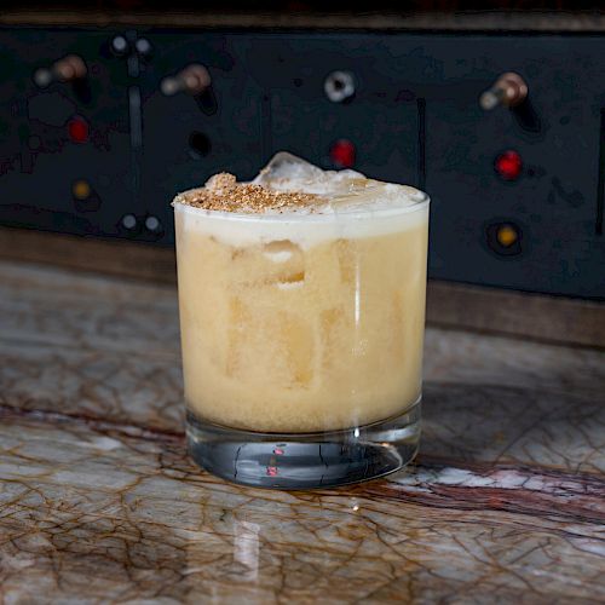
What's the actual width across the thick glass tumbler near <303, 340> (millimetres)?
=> Looks like 80mm.
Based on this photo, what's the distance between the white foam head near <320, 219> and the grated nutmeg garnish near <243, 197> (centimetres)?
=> That's roughly 3.3cm.
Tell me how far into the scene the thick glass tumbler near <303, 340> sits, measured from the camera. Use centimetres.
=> It's roughly 54.0cm from the lens.
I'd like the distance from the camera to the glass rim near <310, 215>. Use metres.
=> 0.527m from the camera.
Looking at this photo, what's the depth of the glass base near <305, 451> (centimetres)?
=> The glass base near <305, 451> sits about 55.1cm away.
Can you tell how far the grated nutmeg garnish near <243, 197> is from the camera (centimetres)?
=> It's about 54.5cm away.
